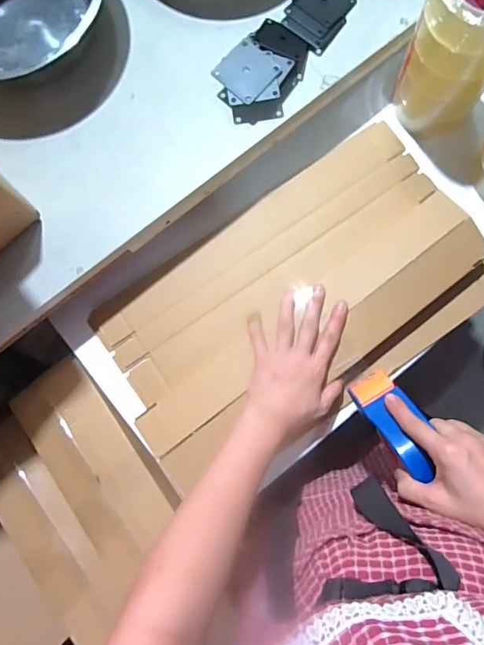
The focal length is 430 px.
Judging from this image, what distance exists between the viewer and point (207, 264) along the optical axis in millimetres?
608

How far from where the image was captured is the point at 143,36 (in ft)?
1.887

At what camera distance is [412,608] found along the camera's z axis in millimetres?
247

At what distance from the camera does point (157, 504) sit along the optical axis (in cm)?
56.7

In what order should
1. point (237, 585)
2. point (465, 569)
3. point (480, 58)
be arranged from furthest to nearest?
point (237, 585) > point (480, 58) > point (465, 569)

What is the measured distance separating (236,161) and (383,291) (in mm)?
249

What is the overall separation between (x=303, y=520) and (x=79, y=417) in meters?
0.325

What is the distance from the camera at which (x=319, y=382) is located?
0.509 metres

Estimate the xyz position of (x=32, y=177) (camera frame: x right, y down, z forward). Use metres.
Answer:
(-0.246, -0.173, 0.557)

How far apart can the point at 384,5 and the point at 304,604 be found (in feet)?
2.253

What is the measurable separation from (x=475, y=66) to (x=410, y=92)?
0.298 ft

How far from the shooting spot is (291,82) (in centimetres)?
54.7

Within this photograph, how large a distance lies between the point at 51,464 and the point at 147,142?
442 millimetres

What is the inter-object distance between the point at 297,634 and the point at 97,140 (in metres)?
0.555

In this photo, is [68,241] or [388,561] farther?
[68,241]

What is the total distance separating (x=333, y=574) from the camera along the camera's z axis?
356mm

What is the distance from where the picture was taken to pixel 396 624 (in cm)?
23.5

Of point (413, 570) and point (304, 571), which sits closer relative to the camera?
point (413, 570)

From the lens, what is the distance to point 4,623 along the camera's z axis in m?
0.692

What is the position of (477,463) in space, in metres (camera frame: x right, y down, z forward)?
(0.220, 0.131, 0.379)

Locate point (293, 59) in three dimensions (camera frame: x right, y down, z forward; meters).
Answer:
(0.066, -0.316, 0.527)

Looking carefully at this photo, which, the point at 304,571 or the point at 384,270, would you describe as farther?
the point at 384,270

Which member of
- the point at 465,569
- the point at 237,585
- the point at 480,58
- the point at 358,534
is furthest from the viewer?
the point at 237,585
